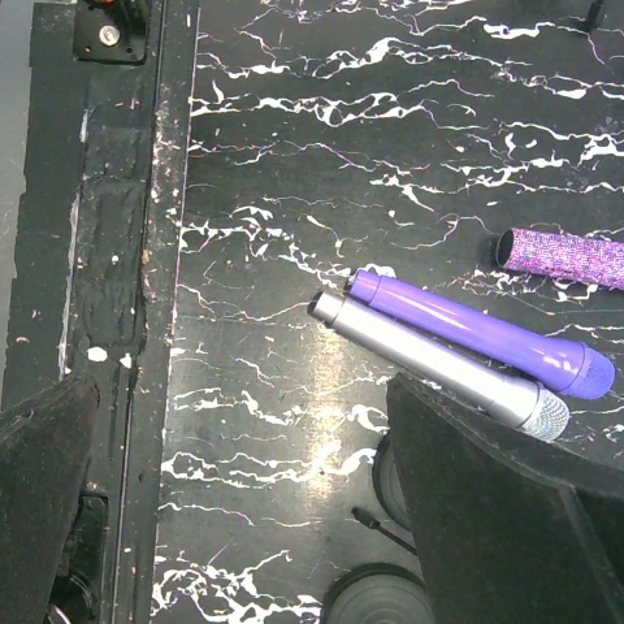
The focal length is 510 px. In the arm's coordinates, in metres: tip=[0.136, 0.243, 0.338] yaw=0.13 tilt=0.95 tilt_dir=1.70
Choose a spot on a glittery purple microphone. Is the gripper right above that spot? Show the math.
Glittery purple microphone: pixel (615, 265)
Where the gripper would land: (242, 368)
Error right in the picture ≈ 0.323 m
Error up in the picture ≈ 0.088 m
Picture right, in the arm's axes = (cos(yaw), sin(yaw)) = (cos(0.13), sin(0.13)) = (0.992, 0.130)
Picture up, in the arm's axes = (-sin(yaw), cos(yaw)) = (-0.130, 0.992)
Move = error right * picture right + error up * picture up = 0.323 * (0.992, 0.130) + 0.088 * (-0.130, 0.992) = (0.309, 0.129) m
New position = tip + move = (0.136, 0.243) + (0.309, 0.129) = (0.445, 0.372) m
Distance to move = sqrt(0.309^2 + 0.129^2) = 0.335 m
Lined up (within 0.02 m)? 0.335 >= 0.02, so no
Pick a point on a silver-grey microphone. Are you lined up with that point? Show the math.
Silver-grey microphone: pixel (520, 403)
Where the gripper would land: (242, 368)
Error right in the picture ≈ 0.234 m
Error up in the picture ≈ -0.030 m
Picture right, in the arm's axes = (cos(yaw), sin(yaw)) = (cos(0.13), sin(0.13)) = (0.992, 0.130)
Picture up, in the arm's axes = (-sin(yaw), cos(yaw)) = (-0.130, 0.992)
Move = error right * picture right + error up * picture up = 0.234 * (0.992, 0.130) + (-0.030) * (-0.130, 0.992) = (0.236, 0.001) m
New position = tip + move = (0.136, 0.243) + (0.236, 0.001) = (0.372, 0.244) m
Distance to move = sqrt(0.236^2 + 0.001^2) = 0.236 m
Lined up (within 0.02 m)? 0.236 >= 0.02, so no
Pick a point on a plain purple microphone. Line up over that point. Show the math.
Plain purple microphone: pixel (570, 367)
Where the gripper would land: (242, 368)
Error right in the picture ≈ 0.276 m
Error up in the picture ≈ 0.001 m
Picture right, in the arm's axes = (cos(yaw), sin(yaw)) = (cos(0.13), sin(0.13)) = (0.992, 0.130)
Picture up, in the arm's axes = (-sin(yaw), cos(yaw)) = (-0.130, 0.992)
Move = error right * picture right + error up * picture up = 0.276 * (0.992, 0.130) + 0.001 * (-0.130, 0.992) = (0.274, 0.037) m
New position = tip + move = (0.136, 0.243) + (0.274, 0.037) = (0.410, 0.280) m
Distance to move = sqrt(0.274^2 + 0.037^2) = 0.276 m
Lined up before the move (within 0.02 m)? 0.276 >= 0.02, so no
